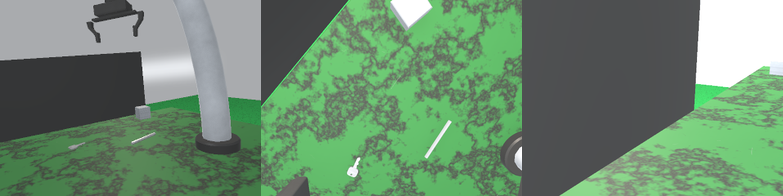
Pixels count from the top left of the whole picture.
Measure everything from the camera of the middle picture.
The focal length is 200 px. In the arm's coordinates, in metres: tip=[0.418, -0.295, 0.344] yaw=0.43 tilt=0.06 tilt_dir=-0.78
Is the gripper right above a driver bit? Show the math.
Driver bit: pixel (437, 139)
Spot straight below the gripper: (395, 95)
Offset right in the picture ≈ 0.078 m
Offset up in the picture ≈ -0.082 m
Picture right, in the arm's axes = (cos(yaw), sin(yaw)) = (cos(0.43), sin(0.43)) = (0.909, 0.417)
Picture up, in the arm's axes = (-sin(yaw), cos(yaw)) = (-0.417, 0.909)
Move = offset right * picture right + offset up * picture up = 0.078 * (0.909, 0.417) + (-0.082) * (-0.417, 0.909) = (0.105, -0.042) m
Target = tip + move = (0.418, -0.295) + (0.105, -0.042) = (0.523, -0.337) m
Distance to move = sqrt(0.105^2 + (-0.042)^2) = 0.113 m
Lined up (within 0.02 m)? 0.113 >= 0.02, so no
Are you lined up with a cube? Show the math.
Cube: pixel (410, 5)
Spot straight below the gripper: (395, 95)
Offset right in the picture ≈ 0.020 m
Offset up in the picture ≈ 0.130 m
Picture right, in the arm's axes = (cos(yaw), sin(yaw)) = (cos(0.43), sin(0.43)) = (0.909, 0.417)
Picture up, in the arm's axes = (-sin(yaw), cos(yaw)) = (-0.417, 0.909)
Move = offset right * picture right + offset up * picture up = 0.020 * (0.909, 0.417) + 0.130 * (-0.417, 0.909) = (-0.036, 0.127) m
Target = tip + move = (0.418, -0.295) + (-0.036, 0.127) = (0.382, -0.168) m
Distance to move = sqrt((-0.036)^2 + 0.127^2) = 0.132 m
Lined up (within 0.02 m)? 0.132 >= 0.02, so no
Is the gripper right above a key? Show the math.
Key: pixel (353, 169)
Spot straight below the gripper: (395, 95)
Offset right in the picture ≈ -0.082 m
Offset up in the picture ≈ -0.144 m
Picture right, in the arm's axes = (cos(yaw), sin(yaw)) = (cos(0.43), sin(0.43)) = (0.909, 0.417)
Picture up, in the arm's axes = (-sin(yaw), cos(yaw)) = (-0.417, 0.909)
Move = offset right * picture right + offset up * picture up = -0.082 * (0.909, 0.417) + (-0.144) * (-0.417, 0.909) = (-0.014, -0.165) m
Target = tip + move = (0.418, -0.295) + (-0.014, -0.165) = (0.404, -0.460) m
Distance to move = sqrt((-0.014)^2 + (-0.165)^2) = 0.166 m
Lined up (within 0.02 m)? 0.166 >= 0.02, so no
